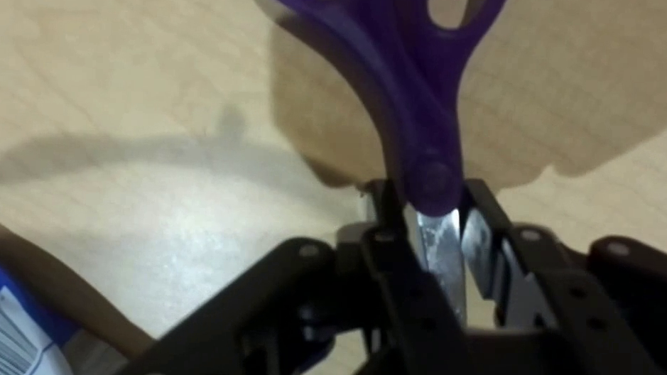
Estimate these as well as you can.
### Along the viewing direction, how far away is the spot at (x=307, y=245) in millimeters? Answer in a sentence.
From where the picture was taken, the spot at (x=307, y=245) is about 122 mm away.

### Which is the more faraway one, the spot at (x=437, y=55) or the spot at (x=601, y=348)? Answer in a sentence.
Measured from the camera, the farther of the spot at (x=437, y=55) and the spot at (x=601, y=348) is the spot at (x=437, y=55).

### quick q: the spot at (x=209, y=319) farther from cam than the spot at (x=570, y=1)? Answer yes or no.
no

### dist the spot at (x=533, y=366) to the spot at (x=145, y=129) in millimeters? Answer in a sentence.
A string stretched from the spot at (x=533, y=366) to the spot at (x=145, y=129) would measure 129 mm.

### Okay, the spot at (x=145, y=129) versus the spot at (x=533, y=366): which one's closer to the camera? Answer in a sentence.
Of the spot at (x=145, y=129) and the spot at (x=533, y=366), the lower depth value goes to the spot at (x=533, y=366).

